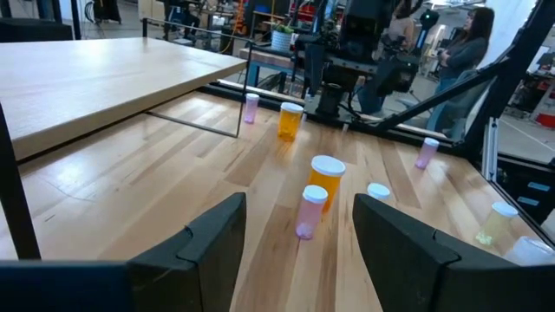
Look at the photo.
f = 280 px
**Question:** Is the pink bottle at (310, 211) beyond a 51 cm straight-line reach from the fingertips of the gripper? Answer yes or no.
**Answer:** no

**Question:** Is the orange bottle at (326, 180) currently positioned left of the claw? Answer yes or no.
**Answer:** no

